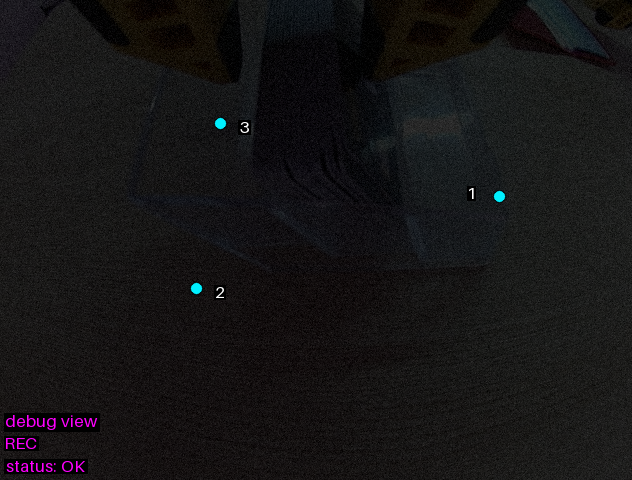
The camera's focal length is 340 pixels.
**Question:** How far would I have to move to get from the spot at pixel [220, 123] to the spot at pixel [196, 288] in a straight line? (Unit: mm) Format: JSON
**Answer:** {"value_mm": 79}

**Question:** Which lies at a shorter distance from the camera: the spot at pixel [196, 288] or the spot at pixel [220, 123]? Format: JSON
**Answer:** {"value": "spot at pixel [196, 288]"}

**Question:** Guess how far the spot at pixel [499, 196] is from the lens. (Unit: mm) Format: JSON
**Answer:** {"value_mm": 130}

